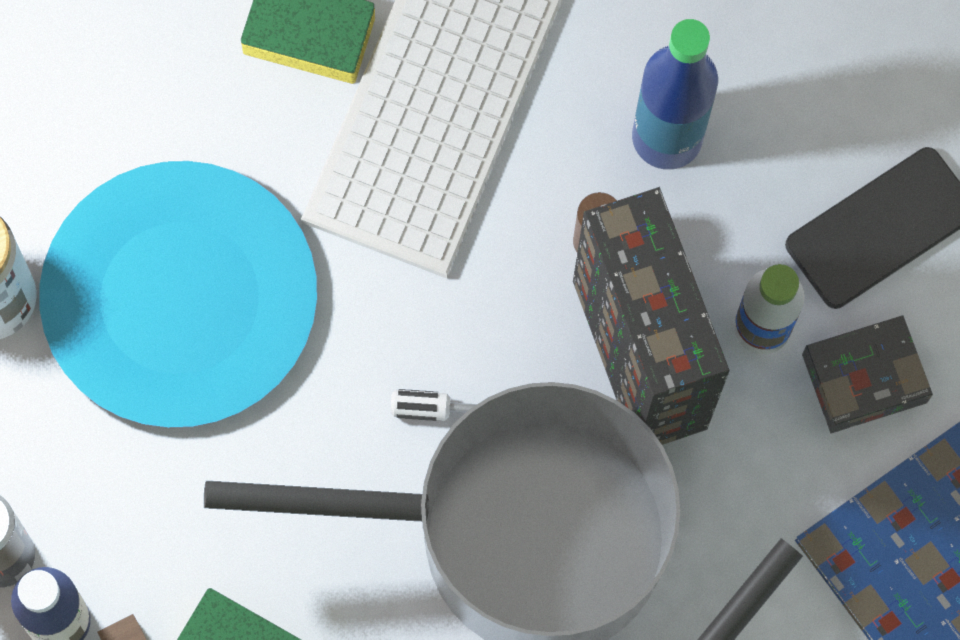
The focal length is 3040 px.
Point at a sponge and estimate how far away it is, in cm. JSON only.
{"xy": [310, 35], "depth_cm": 253.0}
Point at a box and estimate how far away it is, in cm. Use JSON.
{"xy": [649, 316], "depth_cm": 230.3}
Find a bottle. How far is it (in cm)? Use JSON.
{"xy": [50, 606], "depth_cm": 230.0}
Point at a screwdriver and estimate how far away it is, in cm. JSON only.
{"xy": [424, 405], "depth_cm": 245.6}
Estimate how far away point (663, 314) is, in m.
2.303
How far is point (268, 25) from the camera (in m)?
2.532
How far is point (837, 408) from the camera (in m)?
2.453
